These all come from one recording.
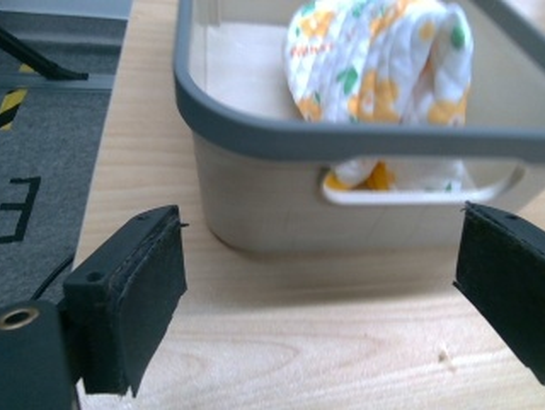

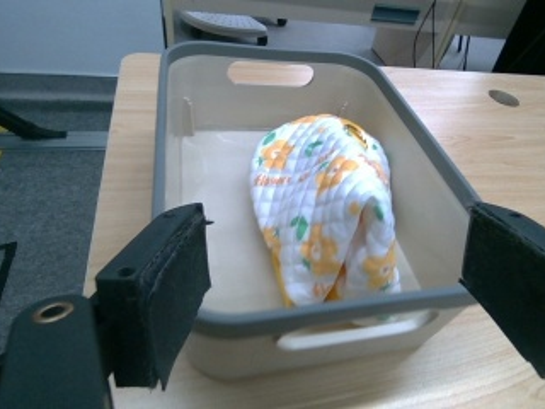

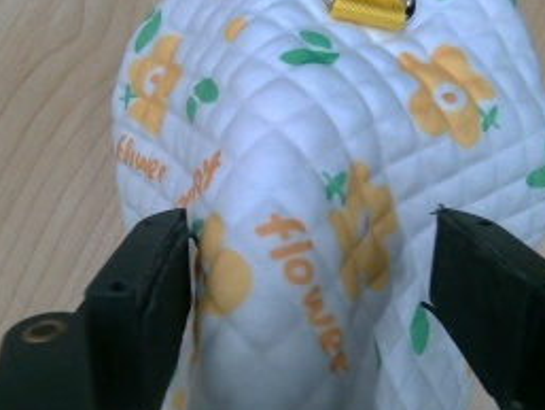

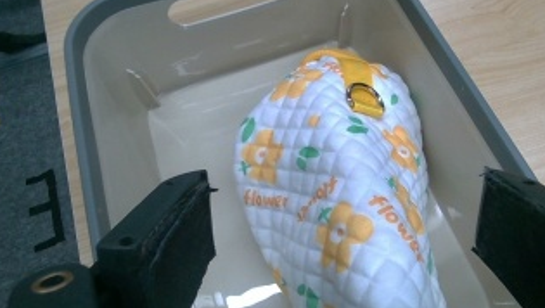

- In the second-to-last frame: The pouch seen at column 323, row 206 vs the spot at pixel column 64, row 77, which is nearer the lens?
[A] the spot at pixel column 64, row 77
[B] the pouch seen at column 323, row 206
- B
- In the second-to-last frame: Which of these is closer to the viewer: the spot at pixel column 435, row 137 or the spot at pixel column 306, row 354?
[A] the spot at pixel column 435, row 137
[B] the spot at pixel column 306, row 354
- B
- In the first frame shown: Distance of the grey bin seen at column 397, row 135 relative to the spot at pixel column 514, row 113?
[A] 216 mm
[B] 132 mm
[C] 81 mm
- B
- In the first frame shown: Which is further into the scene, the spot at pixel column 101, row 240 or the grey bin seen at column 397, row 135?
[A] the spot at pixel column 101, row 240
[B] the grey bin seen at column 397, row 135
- A
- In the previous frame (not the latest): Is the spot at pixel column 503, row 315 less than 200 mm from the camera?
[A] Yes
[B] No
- A
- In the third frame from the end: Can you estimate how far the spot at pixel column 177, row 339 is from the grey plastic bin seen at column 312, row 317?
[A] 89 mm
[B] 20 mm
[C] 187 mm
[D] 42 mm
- A
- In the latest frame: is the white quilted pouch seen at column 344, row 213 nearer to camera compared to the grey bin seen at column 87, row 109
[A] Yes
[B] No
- A
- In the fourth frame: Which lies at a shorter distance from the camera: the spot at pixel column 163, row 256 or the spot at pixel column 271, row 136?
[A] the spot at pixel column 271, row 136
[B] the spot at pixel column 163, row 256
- B
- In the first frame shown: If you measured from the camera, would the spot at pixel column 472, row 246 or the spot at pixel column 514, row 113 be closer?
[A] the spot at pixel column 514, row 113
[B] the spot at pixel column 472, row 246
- B
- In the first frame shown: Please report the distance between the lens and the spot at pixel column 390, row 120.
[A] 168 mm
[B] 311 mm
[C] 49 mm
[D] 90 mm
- A
